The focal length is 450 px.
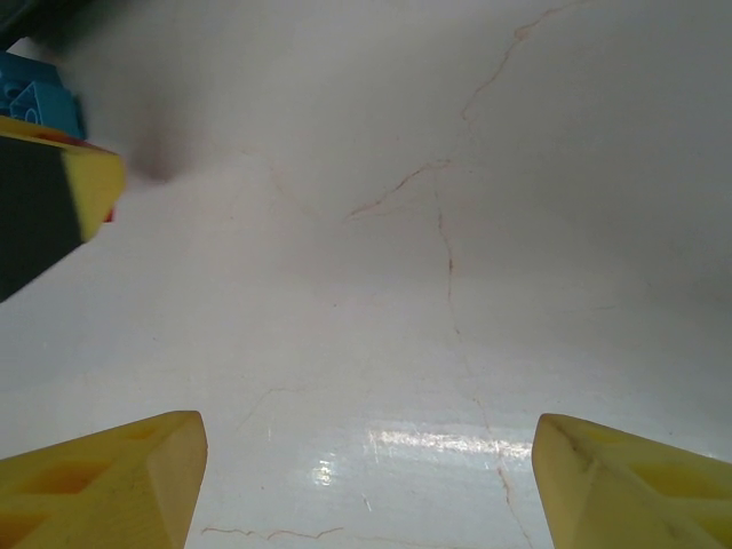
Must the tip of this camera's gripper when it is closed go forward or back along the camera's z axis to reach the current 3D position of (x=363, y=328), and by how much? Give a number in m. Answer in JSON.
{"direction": "forward", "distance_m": 0.082}

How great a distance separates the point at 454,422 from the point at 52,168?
0.166 meters

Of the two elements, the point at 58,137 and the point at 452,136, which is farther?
the point at 58,137

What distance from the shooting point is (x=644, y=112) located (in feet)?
0.404

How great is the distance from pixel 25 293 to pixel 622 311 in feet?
1.210

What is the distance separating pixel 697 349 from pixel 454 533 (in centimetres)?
10.3

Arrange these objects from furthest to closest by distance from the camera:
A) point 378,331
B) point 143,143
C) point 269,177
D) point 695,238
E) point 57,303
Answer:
point 57,303 → point 143,143 → point 269,177 → point 378,331 → point 695,238

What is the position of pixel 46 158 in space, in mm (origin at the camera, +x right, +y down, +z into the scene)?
(-107, -39, 151)

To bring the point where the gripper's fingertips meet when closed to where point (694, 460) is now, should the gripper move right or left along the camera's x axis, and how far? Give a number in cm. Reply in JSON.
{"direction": "right", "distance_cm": 5.2}

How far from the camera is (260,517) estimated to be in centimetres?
21.5

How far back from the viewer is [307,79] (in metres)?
0.179

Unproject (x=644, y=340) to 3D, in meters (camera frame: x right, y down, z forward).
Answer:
(0.080, 0.019, 0.128)

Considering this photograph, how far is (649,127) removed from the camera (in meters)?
0.123

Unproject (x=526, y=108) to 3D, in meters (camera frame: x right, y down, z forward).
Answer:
(0.051, -0.052, 0.139)

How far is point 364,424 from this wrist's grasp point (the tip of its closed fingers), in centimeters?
9.0

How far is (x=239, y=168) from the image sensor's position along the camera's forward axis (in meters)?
0.202

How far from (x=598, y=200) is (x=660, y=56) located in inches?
1.59

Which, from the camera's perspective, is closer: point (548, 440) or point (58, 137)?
point (548, 440)

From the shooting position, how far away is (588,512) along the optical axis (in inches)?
2.87

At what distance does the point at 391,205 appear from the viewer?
16.5 cm

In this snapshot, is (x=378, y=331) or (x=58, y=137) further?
(x=58, y=137)

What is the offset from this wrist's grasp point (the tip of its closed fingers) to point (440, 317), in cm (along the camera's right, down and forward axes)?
(2.6, -1.8, 6.5)

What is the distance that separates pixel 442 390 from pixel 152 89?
0.670 feet

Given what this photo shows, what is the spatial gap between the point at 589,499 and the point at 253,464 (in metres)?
0.176

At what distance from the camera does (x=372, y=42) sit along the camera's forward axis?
0.537 ft

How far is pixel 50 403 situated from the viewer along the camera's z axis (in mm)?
313

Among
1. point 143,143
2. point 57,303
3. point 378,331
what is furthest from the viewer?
point 57,303
